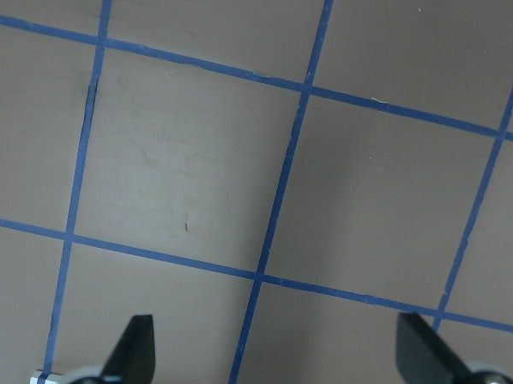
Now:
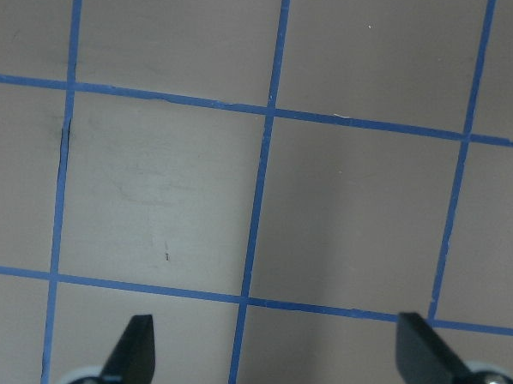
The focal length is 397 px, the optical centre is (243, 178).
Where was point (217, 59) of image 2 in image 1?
[257, 28]
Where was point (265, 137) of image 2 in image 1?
[298, 115]
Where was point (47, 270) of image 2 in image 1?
[62, 230]
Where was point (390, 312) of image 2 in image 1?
[403, 301]
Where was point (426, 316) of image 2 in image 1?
[436, 309]
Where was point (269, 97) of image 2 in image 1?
[307, 73]
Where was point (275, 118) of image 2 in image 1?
[311, 96]
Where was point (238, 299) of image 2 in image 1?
[253, 275]
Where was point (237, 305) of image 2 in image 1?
[251, 281]
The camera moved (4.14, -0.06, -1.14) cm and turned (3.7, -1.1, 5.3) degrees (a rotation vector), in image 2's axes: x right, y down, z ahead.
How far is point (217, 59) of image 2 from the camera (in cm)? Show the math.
Match in image 1: (257, 28)
Lens distortion: small
Corrected for the turn = (257, 28) rotated by (-3.7, 1.1, -5.3) degrees = (252, 56)
Parallax in x = 252 − 217 = 35 px
Pixels from centre = 252 − 243 = 9 px
Depth = (focal length × move right − pixels from centre × move ahead) / parallax = (397 × 4.14 − 9 × (-1.14)) / 35 = (1643.58 − (-10.26)) / 35 = 1653.84 / 35 = 47.3 cm
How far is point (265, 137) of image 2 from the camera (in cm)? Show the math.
Match in image 1: (298, 115)
Lens distortion: small
Corrected for the turn = (298, 115) rotated by (-3.7, 1.1, -5.3) degrees = (300, 136)
Parallax in x = 300 − 265 = 35 px
Pixels from centre = 300 − 243 = 57 px
Depth = (focal length × move right − pixels from centre × move ahead) / parallax = (397 × 4.14 − 57 × (-1.14)) / 35 = (1643.58 − (-64.98)) / 35 = 1708.56 / 35 = 48.8 cm
